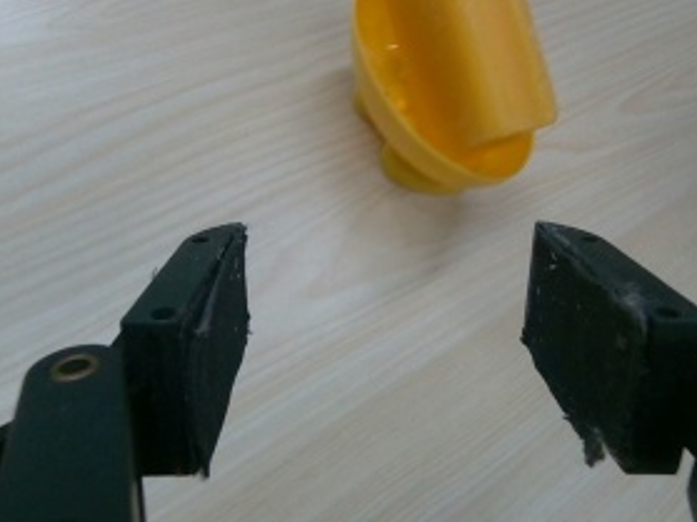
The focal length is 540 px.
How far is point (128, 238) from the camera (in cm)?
23.6
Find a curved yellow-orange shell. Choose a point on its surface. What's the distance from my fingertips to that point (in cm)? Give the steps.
Where the fingertips would meet: pixel (391, 258), depth: about 11.4 cm
Curved yellow-orange shell: pixel (453, 61), depth: about 21.6 cm
Ahead = object depth - fingertip depth = 21.6 - 11.4 = 10.2 cm
Right of the fingertips: about 3.4 cm
Down from the fingertips: about -7.2 cm
Distance = sqrt(ahead^2 + right^2 + down^2) = sqrt(10.2^2 + 3.4^2 + (-7.2)^2) = 12.9 cm
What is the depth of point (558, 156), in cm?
31.7
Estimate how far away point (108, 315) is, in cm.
22.0
